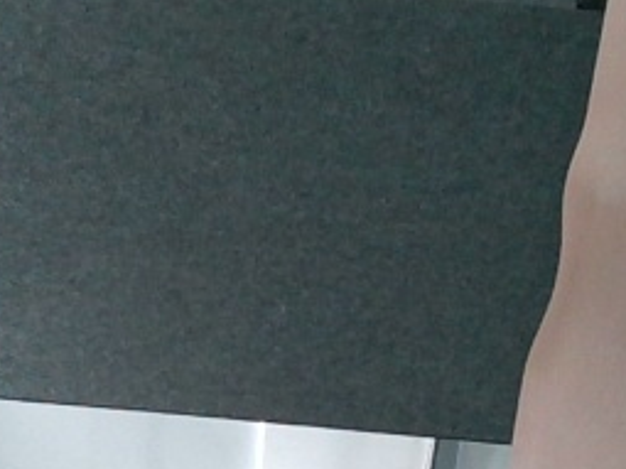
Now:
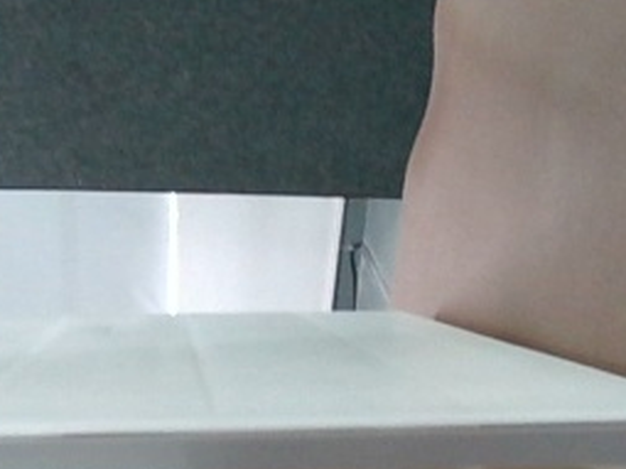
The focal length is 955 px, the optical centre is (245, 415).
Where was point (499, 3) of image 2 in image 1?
out of view
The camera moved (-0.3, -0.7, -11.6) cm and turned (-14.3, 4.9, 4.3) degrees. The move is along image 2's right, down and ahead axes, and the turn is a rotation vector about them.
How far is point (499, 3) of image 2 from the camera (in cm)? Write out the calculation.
In image 1: out of view, so can't triangulate
Estimated depth: about 47.6 cm
